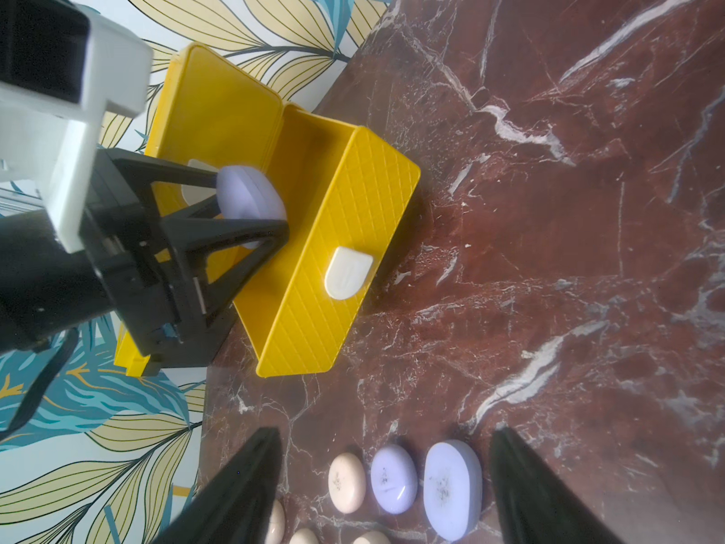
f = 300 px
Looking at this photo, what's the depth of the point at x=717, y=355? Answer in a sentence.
The range from the camera to the point at x=717, y=355 is 150 mm.

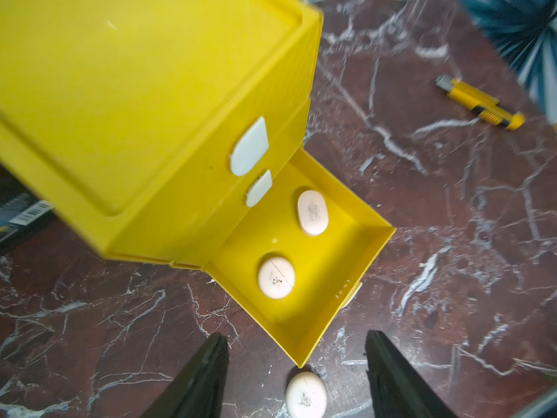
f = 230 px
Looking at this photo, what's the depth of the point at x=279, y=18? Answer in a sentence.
The range from the camera to the point at x=279, y=18 is 154 mm.

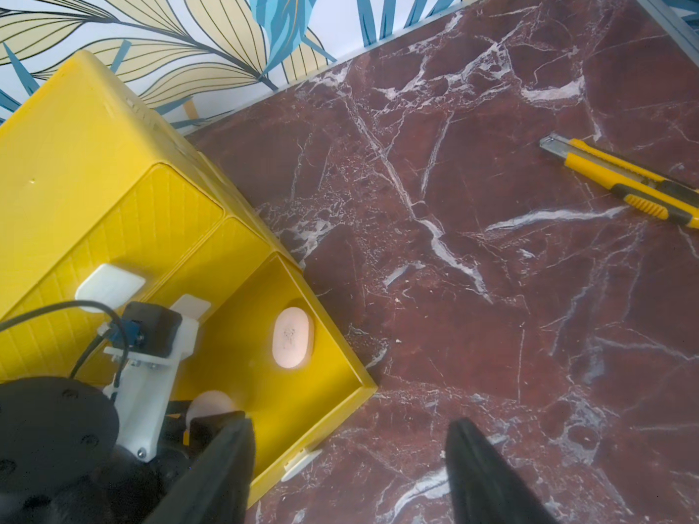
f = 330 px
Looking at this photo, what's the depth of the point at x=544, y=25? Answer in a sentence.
The range from the camera to the point at x=544, y=25 is 418 mm.

